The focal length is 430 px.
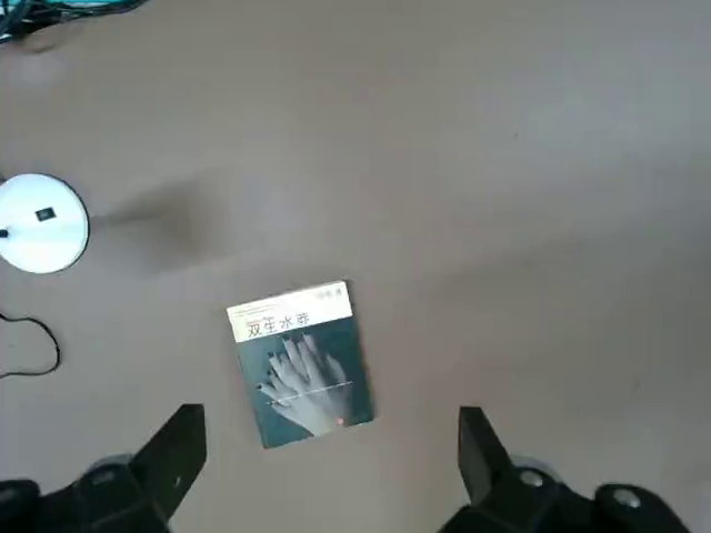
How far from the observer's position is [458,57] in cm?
55.8

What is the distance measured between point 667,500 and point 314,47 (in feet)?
2.71

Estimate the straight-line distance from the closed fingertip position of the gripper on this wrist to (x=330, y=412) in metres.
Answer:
0.48

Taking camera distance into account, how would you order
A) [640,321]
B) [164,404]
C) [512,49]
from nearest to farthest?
[512,49]
[640,321]
[164,404]

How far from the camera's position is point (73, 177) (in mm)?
597

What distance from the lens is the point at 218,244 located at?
0.61 metres

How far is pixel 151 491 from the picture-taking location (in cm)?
10.6

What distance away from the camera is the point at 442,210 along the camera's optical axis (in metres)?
0.59

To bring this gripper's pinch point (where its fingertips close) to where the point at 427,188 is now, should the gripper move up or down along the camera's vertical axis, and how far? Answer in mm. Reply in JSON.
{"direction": "up", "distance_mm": 165}

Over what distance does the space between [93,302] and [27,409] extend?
20.4cm

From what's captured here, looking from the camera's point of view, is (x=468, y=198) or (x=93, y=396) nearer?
(x=468, y=198)

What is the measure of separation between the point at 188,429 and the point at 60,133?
63.2cm

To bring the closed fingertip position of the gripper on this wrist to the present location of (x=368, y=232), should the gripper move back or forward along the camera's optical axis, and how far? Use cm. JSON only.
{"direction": "forward", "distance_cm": 44.2}

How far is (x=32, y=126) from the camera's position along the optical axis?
0.59 m

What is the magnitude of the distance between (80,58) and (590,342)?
803 mm

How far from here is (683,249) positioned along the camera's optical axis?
1.923 ft

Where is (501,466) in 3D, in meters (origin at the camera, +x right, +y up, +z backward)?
(0.035, -0.048, -0.105)

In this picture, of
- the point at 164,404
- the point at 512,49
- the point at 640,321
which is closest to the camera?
the point at 512,49

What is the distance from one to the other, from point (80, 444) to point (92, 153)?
438mm

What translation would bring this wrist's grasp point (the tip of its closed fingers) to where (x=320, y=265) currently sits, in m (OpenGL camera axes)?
(-0.044, 0.060, -0.452)

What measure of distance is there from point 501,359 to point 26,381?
70.7 centimetres

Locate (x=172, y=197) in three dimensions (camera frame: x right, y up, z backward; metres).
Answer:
(-0.257, 0.105, -0.597)

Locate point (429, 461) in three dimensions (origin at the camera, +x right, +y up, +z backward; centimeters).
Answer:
(10.8, -28.3, -64.3)

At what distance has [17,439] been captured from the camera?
657mm

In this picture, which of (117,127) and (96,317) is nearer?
(117,127)

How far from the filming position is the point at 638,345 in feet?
1.99
